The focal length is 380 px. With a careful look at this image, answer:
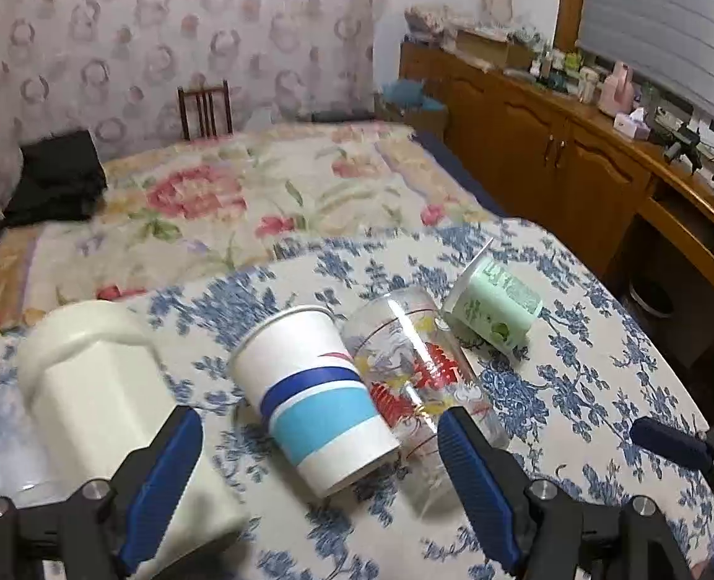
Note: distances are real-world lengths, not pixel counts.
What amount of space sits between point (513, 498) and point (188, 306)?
0.266m

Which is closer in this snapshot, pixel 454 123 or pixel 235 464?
pixel 235 464

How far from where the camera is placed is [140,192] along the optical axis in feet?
2.967

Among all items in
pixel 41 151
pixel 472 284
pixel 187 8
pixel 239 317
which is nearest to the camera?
pixel 472 284

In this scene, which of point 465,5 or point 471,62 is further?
point 465,5

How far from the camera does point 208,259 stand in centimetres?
72.4

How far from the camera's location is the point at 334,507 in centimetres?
18.1

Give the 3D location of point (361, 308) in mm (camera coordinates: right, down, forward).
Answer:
(3, 10, 212)

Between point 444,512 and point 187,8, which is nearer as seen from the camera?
point 444,512

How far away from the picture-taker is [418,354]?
190 mm

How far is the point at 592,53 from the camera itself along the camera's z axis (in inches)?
50.12

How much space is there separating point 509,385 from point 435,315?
0.090 meters

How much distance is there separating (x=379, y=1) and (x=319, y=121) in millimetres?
767

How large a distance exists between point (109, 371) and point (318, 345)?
102mm

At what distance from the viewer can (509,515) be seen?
2.59 inches

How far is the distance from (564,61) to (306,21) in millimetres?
1230

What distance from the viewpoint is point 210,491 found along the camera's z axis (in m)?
0.131

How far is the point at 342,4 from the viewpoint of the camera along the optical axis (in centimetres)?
150.9

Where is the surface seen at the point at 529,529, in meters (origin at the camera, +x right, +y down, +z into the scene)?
(0.038, 0.050, 0.063)

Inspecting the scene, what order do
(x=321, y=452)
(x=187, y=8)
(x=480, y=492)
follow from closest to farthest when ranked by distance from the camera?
(x=480, y=492) < (x=321, y=452) < (x=187, y=8)

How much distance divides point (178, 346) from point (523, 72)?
168.3 cm

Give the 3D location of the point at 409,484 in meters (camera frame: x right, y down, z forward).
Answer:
(0.031, 0.109, 0.195)

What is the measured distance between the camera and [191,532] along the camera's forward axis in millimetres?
111
